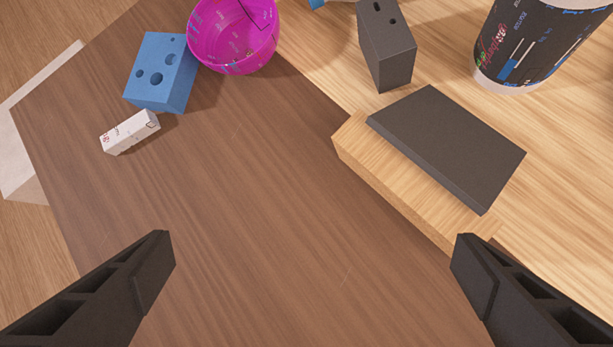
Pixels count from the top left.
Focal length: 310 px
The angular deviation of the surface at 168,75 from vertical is 90°.
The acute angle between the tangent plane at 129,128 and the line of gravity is 90°.
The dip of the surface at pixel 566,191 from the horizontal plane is 0°.
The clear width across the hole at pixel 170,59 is 15 mm.
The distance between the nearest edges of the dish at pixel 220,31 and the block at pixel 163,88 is 8 mm.
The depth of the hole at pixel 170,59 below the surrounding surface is 4 mm.
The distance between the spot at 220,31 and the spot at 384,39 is 202 mm.
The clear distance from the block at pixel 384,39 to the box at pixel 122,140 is 240 mm.
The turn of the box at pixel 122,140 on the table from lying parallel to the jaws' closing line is 29°.
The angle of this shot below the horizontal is 71°.
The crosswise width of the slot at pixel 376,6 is 5 mm.
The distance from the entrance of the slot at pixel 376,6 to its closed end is 6 mm.
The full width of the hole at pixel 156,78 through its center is 16 mm.
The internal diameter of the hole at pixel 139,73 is 10 mm.
